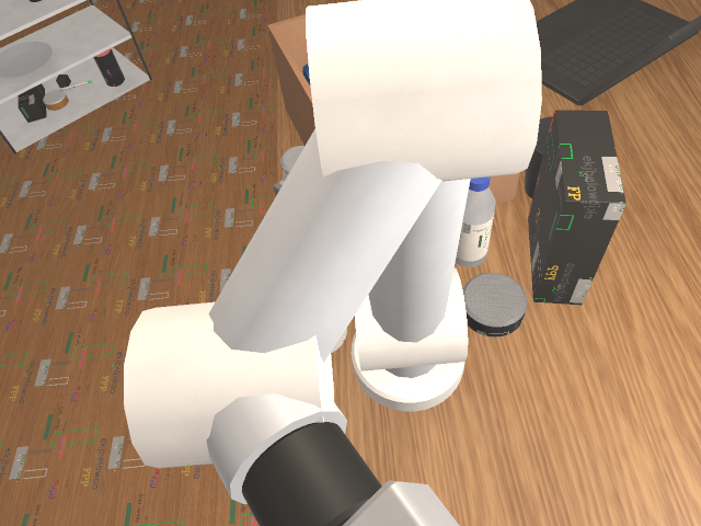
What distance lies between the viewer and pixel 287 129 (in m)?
1.05

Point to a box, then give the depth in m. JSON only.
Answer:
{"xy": [574, 206], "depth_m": 0.633}

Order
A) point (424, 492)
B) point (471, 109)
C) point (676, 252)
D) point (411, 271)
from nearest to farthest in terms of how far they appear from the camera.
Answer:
point (471, 109) < point (424, 492) < point (411, 271) < point (676, 252)

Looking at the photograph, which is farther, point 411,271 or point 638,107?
point 638,107

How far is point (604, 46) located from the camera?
1096 mm

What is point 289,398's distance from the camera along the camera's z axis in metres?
0.35

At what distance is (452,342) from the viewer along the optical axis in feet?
2.04

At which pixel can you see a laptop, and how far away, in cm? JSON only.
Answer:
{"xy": [605, 44], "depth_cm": 110.0}

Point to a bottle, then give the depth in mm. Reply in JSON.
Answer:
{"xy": [477, 224], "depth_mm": 757}

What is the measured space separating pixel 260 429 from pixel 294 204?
0.13 meters

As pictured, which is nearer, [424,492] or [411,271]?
[424,492]

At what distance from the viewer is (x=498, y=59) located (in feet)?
0.97

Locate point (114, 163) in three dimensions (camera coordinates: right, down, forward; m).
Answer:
(-0.816, -0.343, 1.998)

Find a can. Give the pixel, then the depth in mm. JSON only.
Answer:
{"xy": [494, 304], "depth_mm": 754}

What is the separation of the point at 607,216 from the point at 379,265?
39.2cm

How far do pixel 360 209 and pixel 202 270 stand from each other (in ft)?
4.69

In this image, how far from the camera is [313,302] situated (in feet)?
1.13

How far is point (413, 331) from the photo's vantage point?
23.34 inches

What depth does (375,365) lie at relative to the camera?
0.64 meters

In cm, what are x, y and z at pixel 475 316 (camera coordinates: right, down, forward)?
(16.2, 6.9, 74.6)

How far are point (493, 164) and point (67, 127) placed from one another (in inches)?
85.77
